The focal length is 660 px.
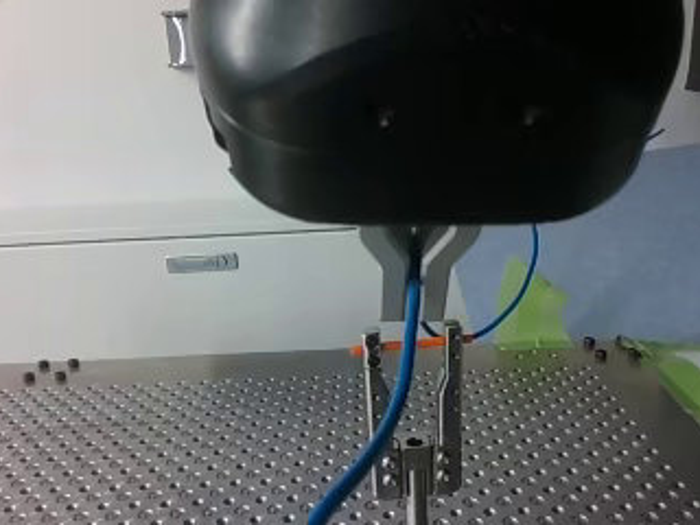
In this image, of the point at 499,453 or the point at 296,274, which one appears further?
the point at 296,274

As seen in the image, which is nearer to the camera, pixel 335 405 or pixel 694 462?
pixel 694 462

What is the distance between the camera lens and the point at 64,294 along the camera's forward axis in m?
1.127

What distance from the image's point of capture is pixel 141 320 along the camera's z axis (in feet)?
3.721

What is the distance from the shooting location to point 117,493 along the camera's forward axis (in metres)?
0.433

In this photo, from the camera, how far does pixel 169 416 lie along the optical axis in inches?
21.05

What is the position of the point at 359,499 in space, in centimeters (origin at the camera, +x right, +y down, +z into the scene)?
(0.6, 14.8, 41.1)

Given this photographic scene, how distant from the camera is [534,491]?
16.09 inches

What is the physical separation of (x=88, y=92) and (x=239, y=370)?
898 millimetres

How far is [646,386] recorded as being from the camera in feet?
1.773

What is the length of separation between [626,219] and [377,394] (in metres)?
0.794

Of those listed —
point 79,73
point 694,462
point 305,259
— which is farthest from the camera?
point 79,73

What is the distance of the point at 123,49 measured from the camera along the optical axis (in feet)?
4.195

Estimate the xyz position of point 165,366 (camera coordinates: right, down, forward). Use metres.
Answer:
(-0.177, 0.100, 0.637)

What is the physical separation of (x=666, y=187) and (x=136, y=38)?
96.5cm

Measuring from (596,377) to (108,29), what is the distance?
1108 millimetres

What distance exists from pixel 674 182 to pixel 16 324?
1078 mm

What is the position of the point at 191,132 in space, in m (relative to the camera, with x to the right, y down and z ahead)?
(-0.309, -0.253, 1.310)

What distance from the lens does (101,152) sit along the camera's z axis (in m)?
1.324

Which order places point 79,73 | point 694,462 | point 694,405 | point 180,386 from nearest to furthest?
1. point 694,462
2. point 694,405
3. point 180,386
4. point 79,73

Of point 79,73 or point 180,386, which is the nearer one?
point 180,386

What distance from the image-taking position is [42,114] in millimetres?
1311

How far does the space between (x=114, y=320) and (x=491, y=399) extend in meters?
0.793
